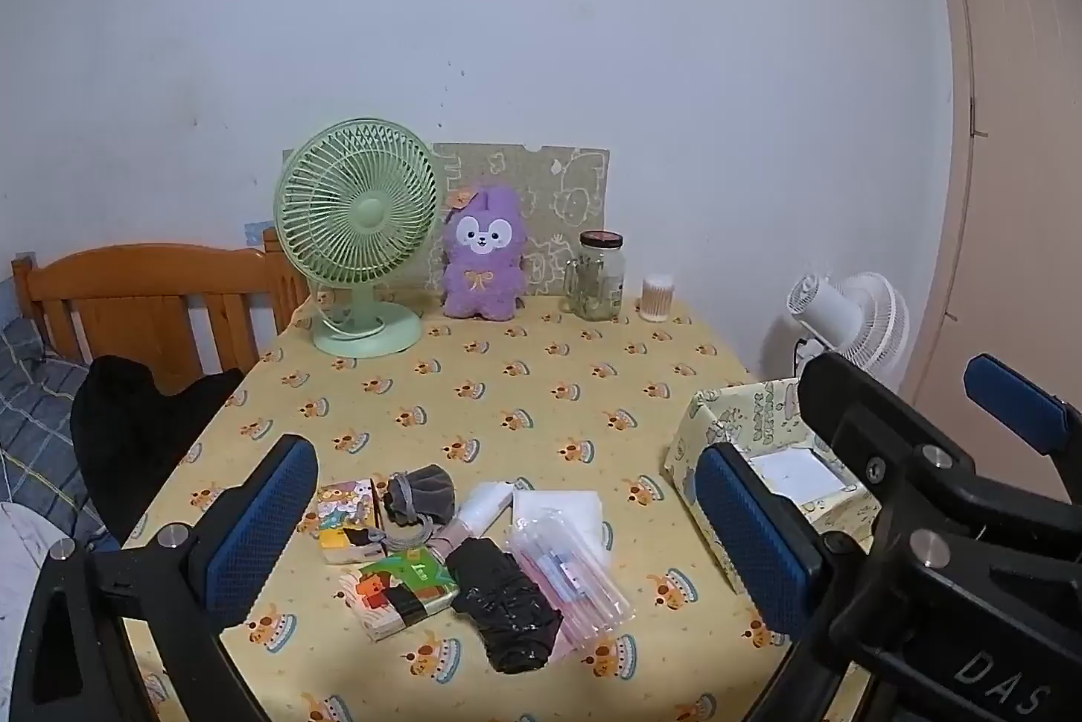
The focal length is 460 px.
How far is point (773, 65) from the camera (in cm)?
72.6
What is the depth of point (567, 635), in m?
0.246
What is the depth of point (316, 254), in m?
0.522
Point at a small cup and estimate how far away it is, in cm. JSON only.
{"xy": [658, 286], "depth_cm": 75.6}
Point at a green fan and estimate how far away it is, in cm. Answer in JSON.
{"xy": [357, 195], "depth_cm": 51.5}
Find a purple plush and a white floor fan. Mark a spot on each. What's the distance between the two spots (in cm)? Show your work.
Purple plush: pixel (485, 235), depth ≈ 74.6 cm
White floor fan: pixel (857, 316), depth ≈ 73.3 cm
Difference in the image plane ≈ 76.2 cm
Depth difference = 74.6 - 73.3 = 1.3 cm
Total distance = sqrt(difference in the image plane^2 + depth difference^2) = sqrt(76.2^2 + 1.3^2) = 76.2 cm
